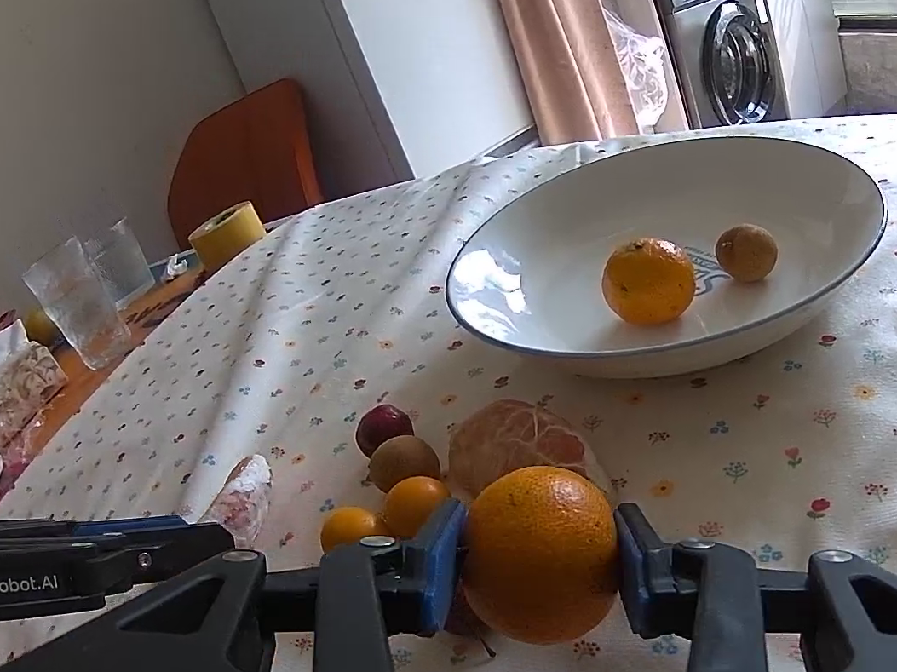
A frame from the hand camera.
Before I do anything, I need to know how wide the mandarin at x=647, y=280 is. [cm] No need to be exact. 4 cm
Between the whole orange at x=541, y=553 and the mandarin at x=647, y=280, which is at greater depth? the mandarin
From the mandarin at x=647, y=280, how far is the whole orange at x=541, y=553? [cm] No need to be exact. 17 cm
